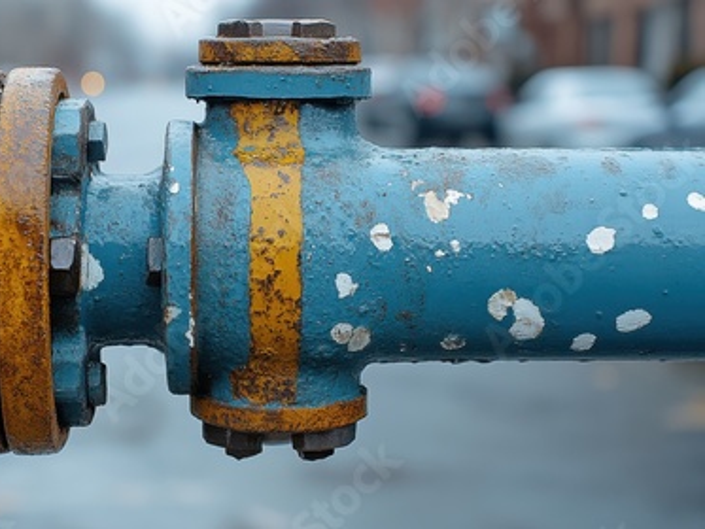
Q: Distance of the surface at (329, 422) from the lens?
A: Around 899 millimeters.
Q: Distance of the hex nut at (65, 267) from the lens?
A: Around 840 millimeters.
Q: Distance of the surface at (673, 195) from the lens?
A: Around 853 millimeters.
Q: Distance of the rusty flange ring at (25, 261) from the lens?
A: Around 833 millimeters.
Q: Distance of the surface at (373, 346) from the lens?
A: Around 878 millimeters.
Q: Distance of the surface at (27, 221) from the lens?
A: Around 832 millimeters.
